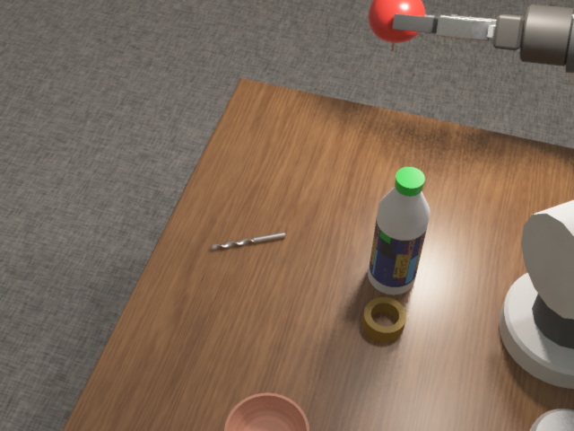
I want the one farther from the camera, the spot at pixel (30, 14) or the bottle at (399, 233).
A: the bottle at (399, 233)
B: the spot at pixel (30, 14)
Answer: B
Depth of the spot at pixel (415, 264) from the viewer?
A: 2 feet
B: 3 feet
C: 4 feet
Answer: B
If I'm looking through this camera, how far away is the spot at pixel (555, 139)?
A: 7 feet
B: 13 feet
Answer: A
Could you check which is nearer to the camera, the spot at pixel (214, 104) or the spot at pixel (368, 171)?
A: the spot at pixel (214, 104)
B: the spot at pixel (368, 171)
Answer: B
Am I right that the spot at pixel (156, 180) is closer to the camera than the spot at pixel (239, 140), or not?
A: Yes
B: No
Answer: B
